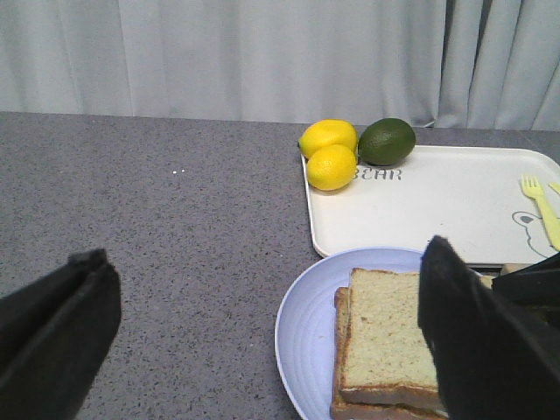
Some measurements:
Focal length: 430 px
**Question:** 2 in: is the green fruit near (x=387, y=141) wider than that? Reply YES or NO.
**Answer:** YES

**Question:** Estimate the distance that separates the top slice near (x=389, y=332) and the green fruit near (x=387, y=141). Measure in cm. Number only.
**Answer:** 31.3

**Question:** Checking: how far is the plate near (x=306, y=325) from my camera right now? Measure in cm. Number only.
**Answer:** 37.6

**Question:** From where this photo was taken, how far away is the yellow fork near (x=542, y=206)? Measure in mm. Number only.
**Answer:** 558

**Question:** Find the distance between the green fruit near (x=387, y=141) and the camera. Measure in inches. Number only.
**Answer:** 23.4

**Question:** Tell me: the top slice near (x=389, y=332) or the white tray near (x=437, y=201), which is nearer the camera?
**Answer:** top slice

